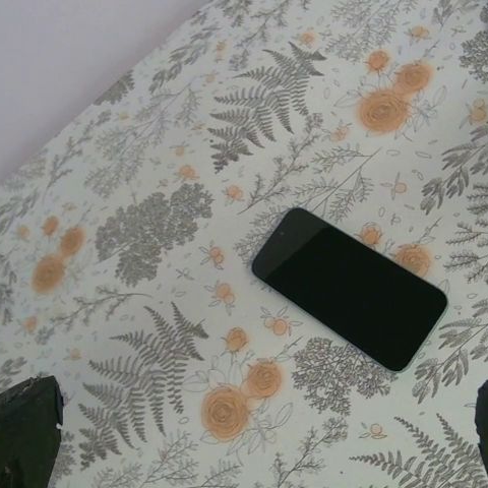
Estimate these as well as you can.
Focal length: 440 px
To tow the black phone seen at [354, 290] further from the centre of the photo, which side of it should the rope be tied to, left or right?
Answer:
right
Which side edge, left or right, could the black phone reach only after the longer sideways trip?
Answer:
left
